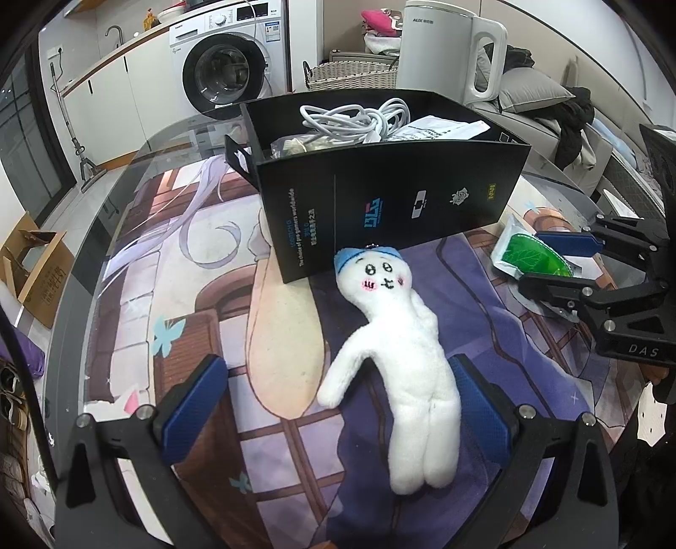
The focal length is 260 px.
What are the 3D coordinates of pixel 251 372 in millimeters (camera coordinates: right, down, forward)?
(-40, 43, 113)

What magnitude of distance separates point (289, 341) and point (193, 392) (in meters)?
0.06

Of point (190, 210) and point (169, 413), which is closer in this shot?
point (169, 413)

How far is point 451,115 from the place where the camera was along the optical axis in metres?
0.18

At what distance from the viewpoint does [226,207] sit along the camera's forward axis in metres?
0.19

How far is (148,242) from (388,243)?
182 mm

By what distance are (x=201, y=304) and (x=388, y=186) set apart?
11.9cm

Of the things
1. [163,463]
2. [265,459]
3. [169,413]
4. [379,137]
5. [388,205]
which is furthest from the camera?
[379,137]

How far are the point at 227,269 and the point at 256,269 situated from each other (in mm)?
19

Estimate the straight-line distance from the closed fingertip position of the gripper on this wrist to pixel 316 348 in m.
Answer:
0.01

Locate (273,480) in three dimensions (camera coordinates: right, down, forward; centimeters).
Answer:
(-2.6, 8.4, 8.3)

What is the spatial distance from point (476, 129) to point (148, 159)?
16.22 inches

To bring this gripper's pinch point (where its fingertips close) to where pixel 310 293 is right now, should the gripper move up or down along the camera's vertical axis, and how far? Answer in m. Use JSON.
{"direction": "up", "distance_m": 0.028}

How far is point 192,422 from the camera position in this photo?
0.07 m

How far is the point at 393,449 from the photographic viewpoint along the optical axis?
0.265 feet

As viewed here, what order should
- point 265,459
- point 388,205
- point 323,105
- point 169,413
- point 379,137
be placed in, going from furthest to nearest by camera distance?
point 323,105
point 379,137
point 388,205
point 265,459
point 169,413

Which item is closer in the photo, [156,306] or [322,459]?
[322,459]

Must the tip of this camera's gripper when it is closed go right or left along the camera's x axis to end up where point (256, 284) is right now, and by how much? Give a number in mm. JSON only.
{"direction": "left", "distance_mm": 46}

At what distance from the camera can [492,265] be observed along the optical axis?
153 millimetres

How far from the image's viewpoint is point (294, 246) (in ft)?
0.40

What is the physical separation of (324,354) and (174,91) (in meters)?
1.66

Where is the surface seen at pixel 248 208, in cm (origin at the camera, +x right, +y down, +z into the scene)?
(-6.7, -5.5, 18.5)

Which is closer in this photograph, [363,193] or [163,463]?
[163,463]

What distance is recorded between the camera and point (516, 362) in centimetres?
11.2

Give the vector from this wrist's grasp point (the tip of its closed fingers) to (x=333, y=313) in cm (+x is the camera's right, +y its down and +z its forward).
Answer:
(-0.1, -1.8, 0.2)

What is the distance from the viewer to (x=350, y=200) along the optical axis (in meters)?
0.11

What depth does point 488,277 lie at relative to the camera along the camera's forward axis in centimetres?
14.7
